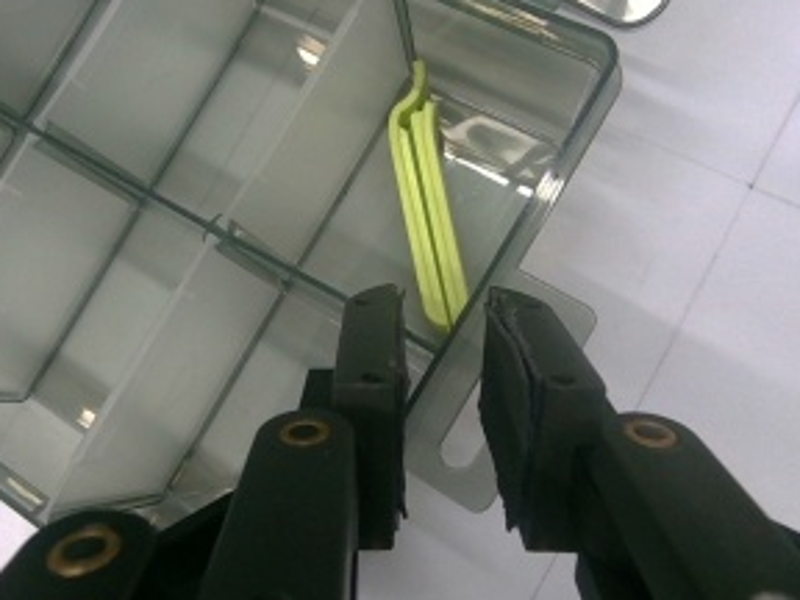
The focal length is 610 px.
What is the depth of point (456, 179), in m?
0.150
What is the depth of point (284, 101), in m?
0.161
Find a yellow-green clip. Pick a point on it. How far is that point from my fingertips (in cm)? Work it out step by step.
Where the fingertips would meet: at (441, 359), depth ~ 11.2 cm
Yellow-green clip: at (429, 201), depth ~ 13.8 cm
Ahead = object depth - fingertip depth = 13.8 - 11.2 = 2.6 cm
Right of the fingertips ~ -0.1 cm
Down from the fingertips ~ -3.5 cm
Straight-line distance = sqrt(ahead**2 + right**2 + down**2) = sqrt(2.6**2 + (-0.1)**2 + (-3.5)**2) = 4.4 cm
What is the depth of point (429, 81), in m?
0.154
